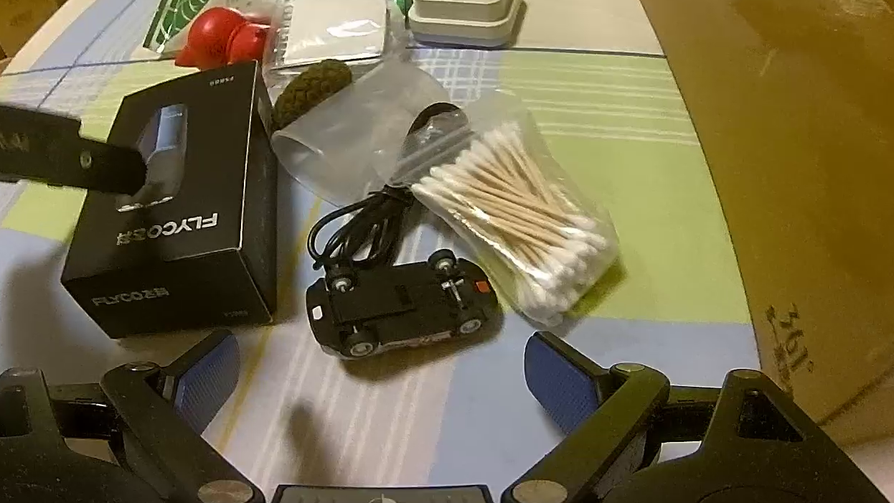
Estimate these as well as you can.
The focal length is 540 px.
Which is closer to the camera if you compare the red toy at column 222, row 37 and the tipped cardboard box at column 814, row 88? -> The tipped cardboard box
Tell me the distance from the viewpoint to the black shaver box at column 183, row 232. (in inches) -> Approx. 7.3 in
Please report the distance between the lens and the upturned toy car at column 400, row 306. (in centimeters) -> Approx. 18.1 cm
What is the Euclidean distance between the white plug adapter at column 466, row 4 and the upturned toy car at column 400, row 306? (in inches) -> Approx. 7.6 in
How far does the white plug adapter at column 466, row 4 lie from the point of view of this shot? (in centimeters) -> Approx. 29.2 cm
